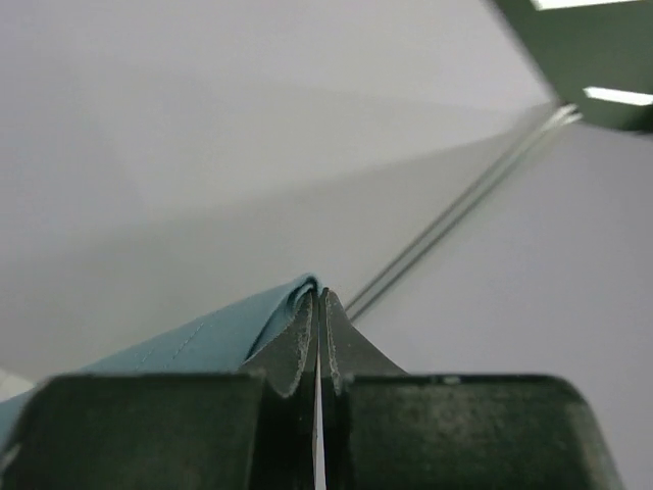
Which is at less depth: the spot at (116, 77) or the spot at (297, 201)?
The spot at (116, 77).
camera distance: the spot at (414, 229) less than the spot at (233, 83)?
No.
How much distance lies between the spot at (233, 83) and the spot at (460, 184), point to point? A rough figure will do.
39 cm.
If I'm looking through this camera, how far away is the spot at (119, 285)? A rough figure will do.
64 cm.
What's the distance to the spot at (29, 254) from the camera position? A rough figure will do.
59 cm.
how far away is the spot at (460, 184) from the camera in this shot
A rough figure will do.
66 cm.
How much is the distance from the spot at (116, 77) to the spot at (414, 229)? A rough figure will do.
49 cm.
